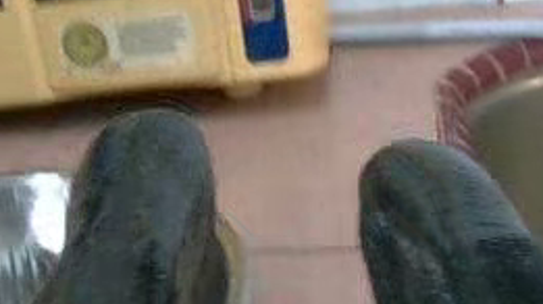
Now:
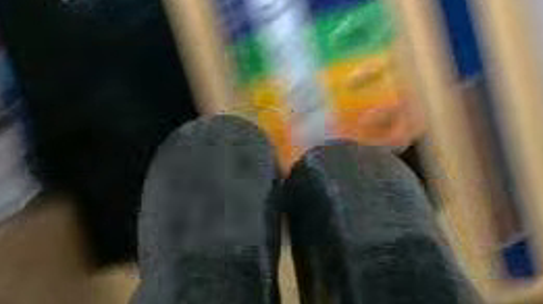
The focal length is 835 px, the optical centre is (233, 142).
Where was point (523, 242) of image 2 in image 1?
[274, 21]
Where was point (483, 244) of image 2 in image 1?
[242, 22]
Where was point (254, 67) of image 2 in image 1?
out of view
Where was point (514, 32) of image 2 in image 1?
out of view
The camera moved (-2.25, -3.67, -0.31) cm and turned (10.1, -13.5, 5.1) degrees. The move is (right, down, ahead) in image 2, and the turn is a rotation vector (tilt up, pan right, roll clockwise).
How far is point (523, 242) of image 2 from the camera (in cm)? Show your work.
Same point in image 1: (274, 21)
Lens distortion: small
Corrected for the turn = (274, 21) rotated by (-10.1, 13.5, -5.1) degrees = (471, 155)
Shift in y = 155 - 242 = -87 px
Pixels from centre = 155 - 142 = 13 px
Depth = (focal length * move down - pixels from centre * move ahead) / shift = (835 * (-3.67) - 13 * (-0.31)) / (-87) = (-3064.45 - (-4.03)) / (-87) = -3060.42 / (-87) = 35.2 cm
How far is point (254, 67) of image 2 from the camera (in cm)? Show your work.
Same point in image 1: out of view, so can't triangulate
Depth by eye ~ 35.8 cm
